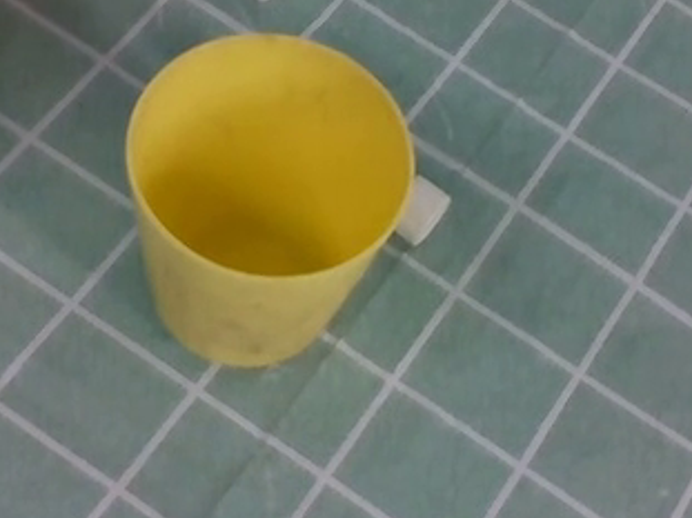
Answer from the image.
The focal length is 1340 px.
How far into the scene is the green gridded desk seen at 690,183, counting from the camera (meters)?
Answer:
about 0.497 meters
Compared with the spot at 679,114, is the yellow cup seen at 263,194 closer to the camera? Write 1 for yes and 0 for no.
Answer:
1
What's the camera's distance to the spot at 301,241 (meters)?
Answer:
about 0.444 meters
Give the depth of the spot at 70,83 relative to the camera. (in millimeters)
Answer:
about 464 millimeters
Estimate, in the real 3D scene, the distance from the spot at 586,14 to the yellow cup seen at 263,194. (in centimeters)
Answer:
about 16.7 centimeters
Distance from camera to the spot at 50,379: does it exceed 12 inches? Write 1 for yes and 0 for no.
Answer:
1
